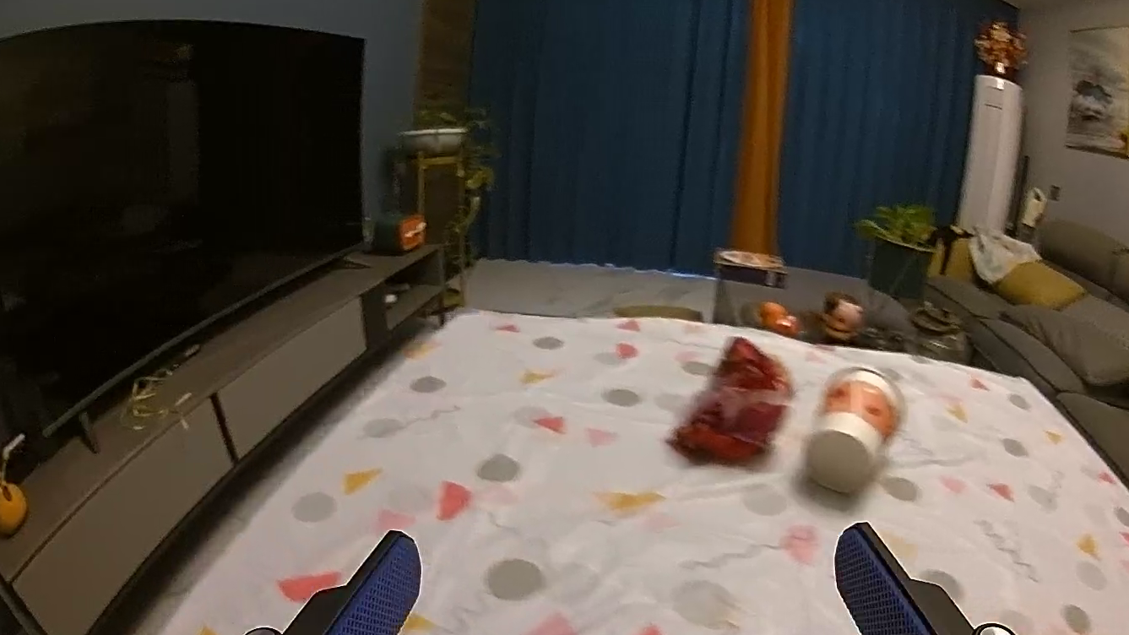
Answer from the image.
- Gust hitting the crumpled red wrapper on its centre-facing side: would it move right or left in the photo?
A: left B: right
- B
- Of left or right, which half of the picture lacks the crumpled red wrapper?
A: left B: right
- A
